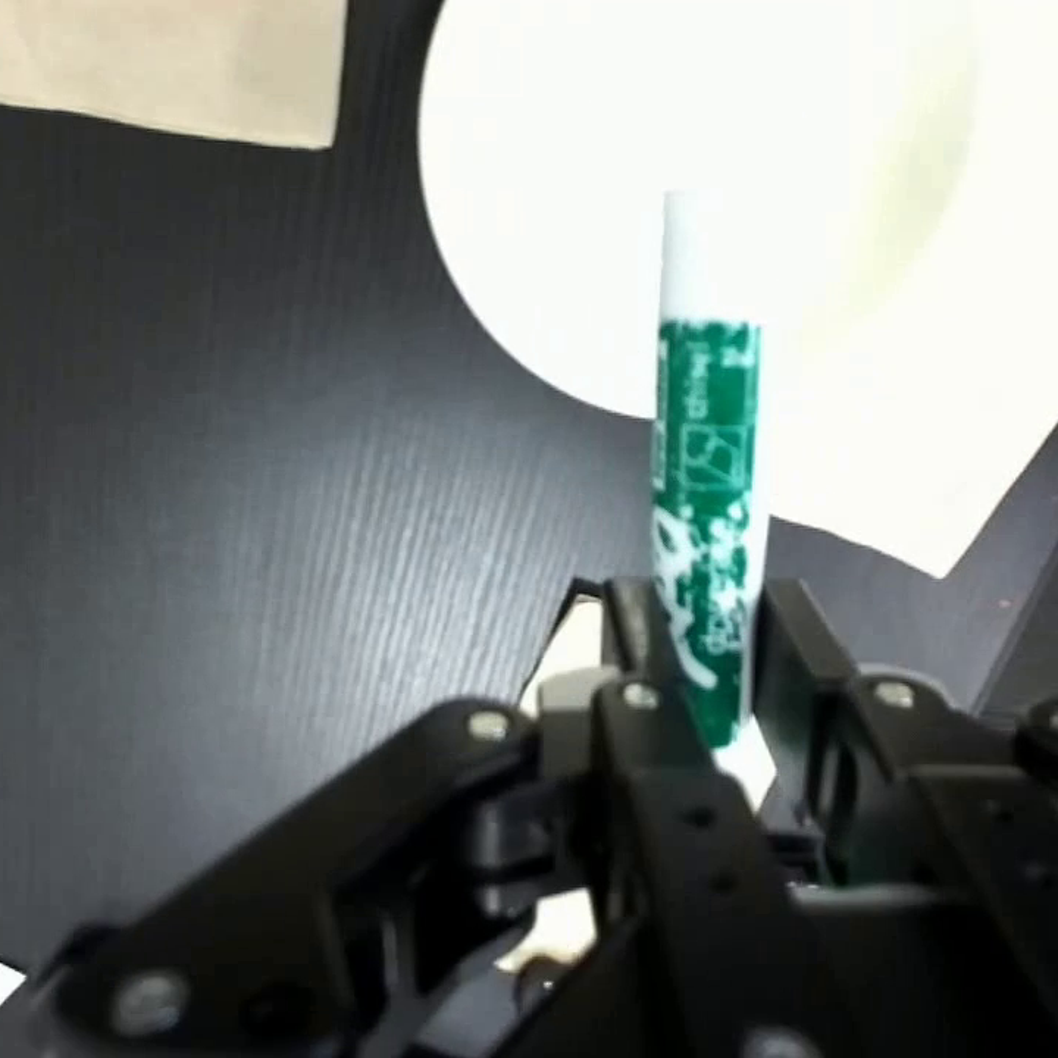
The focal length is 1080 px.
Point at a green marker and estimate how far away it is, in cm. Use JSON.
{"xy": [709, 516], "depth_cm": 15.5}
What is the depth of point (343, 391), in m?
0.313
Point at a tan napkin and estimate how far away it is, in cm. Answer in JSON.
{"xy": [206, 68], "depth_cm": 26.7}
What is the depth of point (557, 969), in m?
0.436
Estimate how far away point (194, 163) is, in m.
0.279
